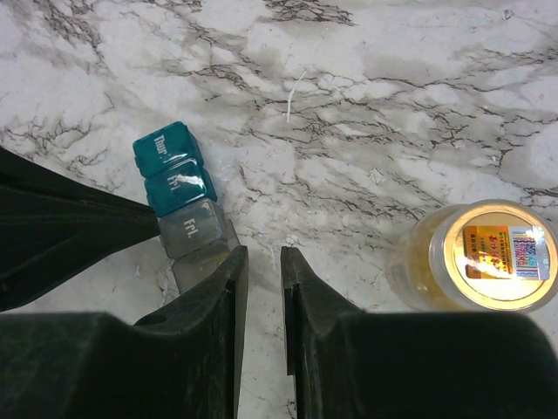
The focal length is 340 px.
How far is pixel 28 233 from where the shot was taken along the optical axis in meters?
0.142

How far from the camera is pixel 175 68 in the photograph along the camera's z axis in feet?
0.864

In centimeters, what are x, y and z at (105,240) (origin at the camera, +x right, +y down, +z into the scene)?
(-8.8, 1.5, 17.2)

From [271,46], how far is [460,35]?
132 mm

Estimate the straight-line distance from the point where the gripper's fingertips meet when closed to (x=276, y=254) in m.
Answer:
0.073

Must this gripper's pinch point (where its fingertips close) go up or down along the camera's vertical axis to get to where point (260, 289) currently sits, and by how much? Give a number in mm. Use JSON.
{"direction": "down", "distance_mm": 31}

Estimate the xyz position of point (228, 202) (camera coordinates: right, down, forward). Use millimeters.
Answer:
(-35, -6, 234)

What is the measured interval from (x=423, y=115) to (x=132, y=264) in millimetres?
221

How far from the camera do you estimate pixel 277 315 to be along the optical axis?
214mm

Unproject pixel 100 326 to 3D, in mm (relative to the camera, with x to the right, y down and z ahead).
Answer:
(-18, 11, 34)

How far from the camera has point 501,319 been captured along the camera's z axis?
35mm

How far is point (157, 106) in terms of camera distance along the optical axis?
0.259 m

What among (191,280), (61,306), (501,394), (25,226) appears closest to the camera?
(501,394)

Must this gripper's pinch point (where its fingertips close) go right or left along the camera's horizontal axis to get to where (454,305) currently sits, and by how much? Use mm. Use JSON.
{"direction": "right", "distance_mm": 73}

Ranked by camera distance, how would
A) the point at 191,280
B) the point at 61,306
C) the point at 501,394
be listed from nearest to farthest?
the point at 501,394, the point at 191,280, the point at 61,306

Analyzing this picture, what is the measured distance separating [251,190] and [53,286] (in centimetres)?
12.4

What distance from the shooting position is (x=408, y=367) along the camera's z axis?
0.032 meters

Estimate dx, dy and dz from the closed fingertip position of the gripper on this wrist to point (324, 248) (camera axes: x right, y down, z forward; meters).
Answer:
(0.035, 0.005, 0.068)

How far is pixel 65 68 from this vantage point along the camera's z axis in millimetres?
281

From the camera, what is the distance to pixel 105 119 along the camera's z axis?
26.4 cm

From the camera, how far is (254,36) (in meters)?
0.258

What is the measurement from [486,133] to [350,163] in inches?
3.44

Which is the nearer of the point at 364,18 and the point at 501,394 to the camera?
the point at 501,394

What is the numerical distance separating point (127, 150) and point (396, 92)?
197mm

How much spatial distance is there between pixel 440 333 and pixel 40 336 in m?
0.039

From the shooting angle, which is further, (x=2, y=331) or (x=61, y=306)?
(x=61, y=306)

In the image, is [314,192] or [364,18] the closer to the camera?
[314,192]
